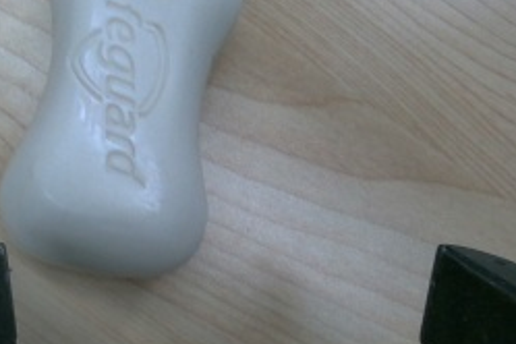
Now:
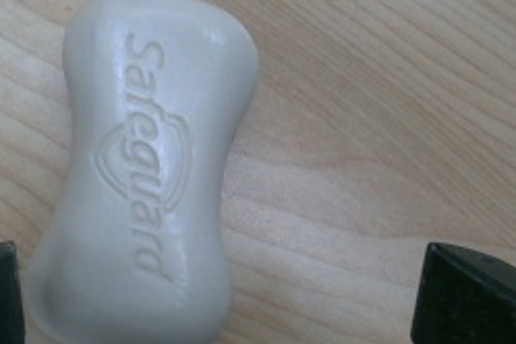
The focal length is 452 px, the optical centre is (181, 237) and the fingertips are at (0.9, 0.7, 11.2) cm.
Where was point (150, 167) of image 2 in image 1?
[126, 71]
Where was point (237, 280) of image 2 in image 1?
[217, 213]
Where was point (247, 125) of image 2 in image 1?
[231, 62]
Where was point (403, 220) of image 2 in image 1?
[389, 163]
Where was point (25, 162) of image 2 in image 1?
[8, 87]
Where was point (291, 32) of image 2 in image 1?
out of view
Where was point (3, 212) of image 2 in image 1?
out of view
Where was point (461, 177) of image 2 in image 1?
[449, 122]
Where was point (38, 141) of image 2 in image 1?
[21, 68]
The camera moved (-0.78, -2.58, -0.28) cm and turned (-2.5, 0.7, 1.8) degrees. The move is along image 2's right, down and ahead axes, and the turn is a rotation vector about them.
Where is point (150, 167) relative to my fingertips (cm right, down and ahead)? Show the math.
Same point in image 1: (126, 71)
Lens distortion: small
Without the rotation = (126, 71) rotated by (2.5, -0.7, -1.8) degrees = (114, 50)
Disparity in y = 50 − 167 = -117 px
Pixels from centre = 50 − 237 = -187 px
Depth = (focal length × move down − pixels from centre × move ahead) ÷ disparity = (452 × (-2.58) − (-187) × (-0.28)) ÷ (-117) = (-1166.16 − 52.36) ÷ (-117) = -1218.52 ÷ (-117) = 10.4 cm
Right of the camera = (x − centre x) × depth ÷ focal length = (150 − 181) × 10.4 ÷ 452 = -0.7 cm
Down from the camera = (y − centre y) × depth ÷ focal length = (167 − 237) × 10.4 ÷ 452 = -1.6 cm
Offset = (right, down, depth) − fingertips = (-0.7, -1.6, 10.4) − (0.9, 0.7, 11.2) = (-1.6, -2.3, -0.8) cm
Would closing now pinch that exact spot? no
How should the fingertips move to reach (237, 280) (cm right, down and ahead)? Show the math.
Same point in image 1: (217, 213)
Lens distortion: small
Without the rotation = (217, 213) rotated by (2.5, -0.7, -1.8) degrees = (210, 192)
Disparity in y = 192 − 280 = -88 px
Pixels from centre = 192 − 237 = -45 px
Depth = (focal length × move down − pixels from centre × move ahead) ÷ disparity = (452 × (-2.58) − (-45) × (-0.28)) ÷ (-88) = (-1166.16 − 12.6) ÷ (-88) = -1178.76 ÷ (-88) = 13.4 cm
Right of the camera = (x − centre x) × depth ÷ focal length = (237 − 181) × 13.4 ÷ 452 = 1.7 cm
Down from the camera = (y − centre y) × depth ÷ focal length = (280 − 237) × 13.4 ÷ 452 = 1.3 cm
Offset = (right, down, depth) − fingertips = (1.7, 1.3, 13.4) − (0.9, 0.7, 11.2) = (0.8, 0.6, 2.2) cm
Would closing now pinch that exact spot? no
